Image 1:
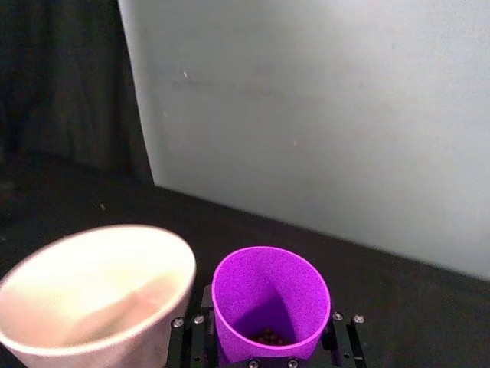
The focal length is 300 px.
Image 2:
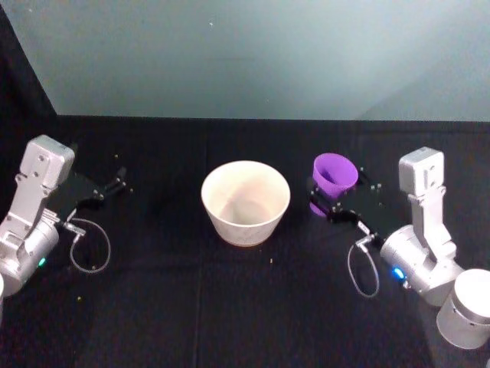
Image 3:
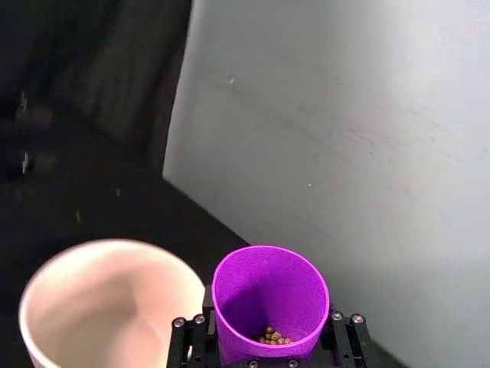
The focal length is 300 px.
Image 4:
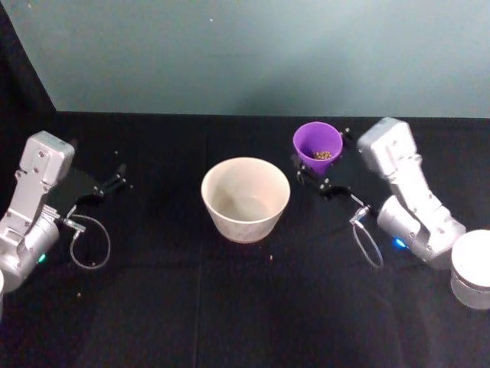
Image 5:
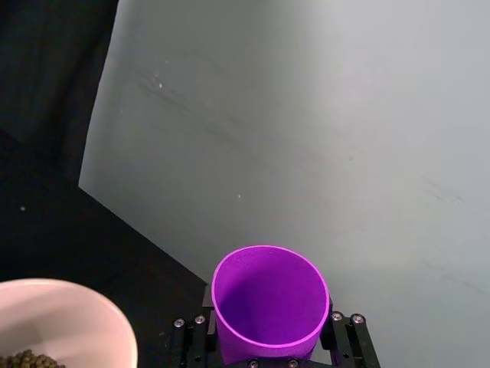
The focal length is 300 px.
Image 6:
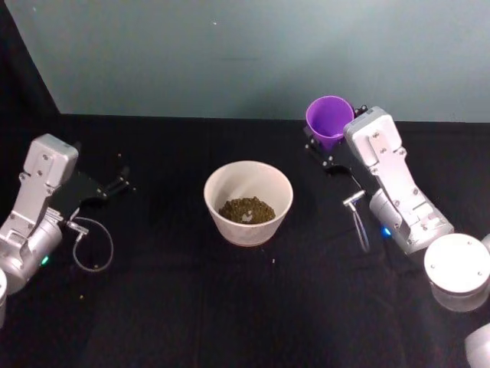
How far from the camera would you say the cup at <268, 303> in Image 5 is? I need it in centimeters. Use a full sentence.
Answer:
Looking through the camera, the cup at <268, 303> in Image 5 is about 16.6cm away.
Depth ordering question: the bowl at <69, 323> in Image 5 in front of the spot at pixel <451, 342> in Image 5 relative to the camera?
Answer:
Yes.
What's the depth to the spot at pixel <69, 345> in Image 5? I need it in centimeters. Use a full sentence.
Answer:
The depth at the spot at pixel <69, 345> in Image 5 is 25.4cm.
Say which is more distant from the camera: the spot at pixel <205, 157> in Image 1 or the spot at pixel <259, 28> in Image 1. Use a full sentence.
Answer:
Ranking the spot at pixel <205, 157> in Image 1 and the spot at pixel <259, 28> in Image 1 by depth, the farther comes out as the spot at pixel <205, 157> in Image 1.
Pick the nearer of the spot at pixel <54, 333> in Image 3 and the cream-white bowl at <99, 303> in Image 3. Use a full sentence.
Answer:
Measured from the camera, the closer of the spot at pixel <54, 333> in Image 3 and the cream-white bowl at <99, 303> in Image 3 is the spot at pixel <54, 333> in Image 3.
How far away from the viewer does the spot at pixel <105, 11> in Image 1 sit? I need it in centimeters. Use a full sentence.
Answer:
Looking through the camera, the spot at pixel <105, 11> in Image 1 is about 75.0cm away.
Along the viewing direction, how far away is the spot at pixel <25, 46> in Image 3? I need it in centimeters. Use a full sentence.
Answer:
From where the picture was taken, the spot at pixel <25, 46> in Image 3 is about 68.0cm away.
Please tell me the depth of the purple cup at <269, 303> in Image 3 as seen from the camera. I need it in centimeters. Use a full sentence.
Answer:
The range from the camera to the purple cup at <269, 303> in Image 3 is 16.7cm.
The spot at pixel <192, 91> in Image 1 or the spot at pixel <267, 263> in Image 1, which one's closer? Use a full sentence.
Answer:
In the depth comparison of the spot at pixel <267, 263> in Image 1 and the spot at pixel <192, 91> in Image 1, the closer one is the spot at pixel <267, 263> in Image 1.
